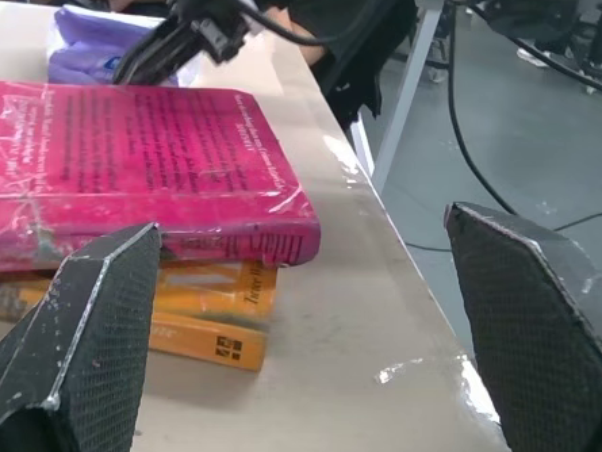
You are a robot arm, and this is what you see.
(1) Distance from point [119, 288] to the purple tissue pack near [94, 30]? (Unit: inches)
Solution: I'd say 18.3in.
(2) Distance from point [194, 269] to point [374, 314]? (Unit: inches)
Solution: I'd say 4.3in.
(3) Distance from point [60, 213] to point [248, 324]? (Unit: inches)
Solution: I'd say 4.1in.
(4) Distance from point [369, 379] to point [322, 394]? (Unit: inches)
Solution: I'd say 1.1in.
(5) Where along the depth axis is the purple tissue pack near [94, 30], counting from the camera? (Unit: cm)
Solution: 46.9cm, roughly.
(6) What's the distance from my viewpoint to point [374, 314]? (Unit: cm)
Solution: I'd estimate 31.5cm.
